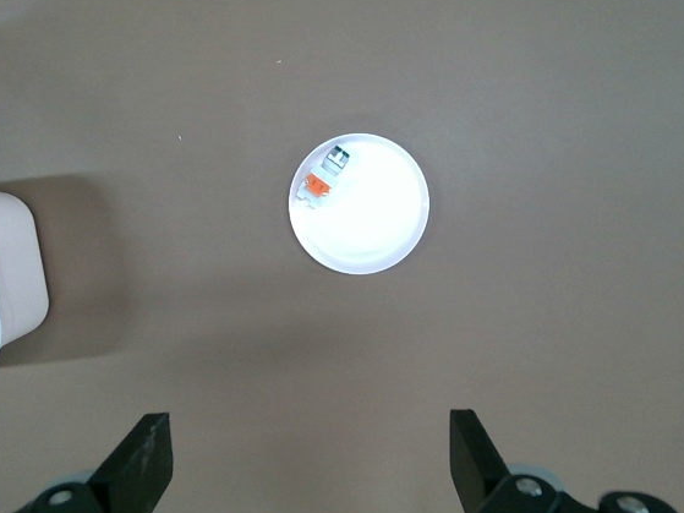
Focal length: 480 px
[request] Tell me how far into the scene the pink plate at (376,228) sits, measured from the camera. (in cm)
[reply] 63.8 cm or so.
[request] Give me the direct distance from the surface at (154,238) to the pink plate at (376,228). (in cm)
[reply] Approximately 30.6 cm.
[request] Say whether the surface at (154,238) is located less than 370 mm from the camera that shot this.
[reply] no
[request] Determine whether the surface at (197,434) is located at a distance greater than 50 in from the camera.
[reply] no
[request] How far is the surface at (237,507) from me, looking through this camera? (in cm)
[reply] 69.5 cm.
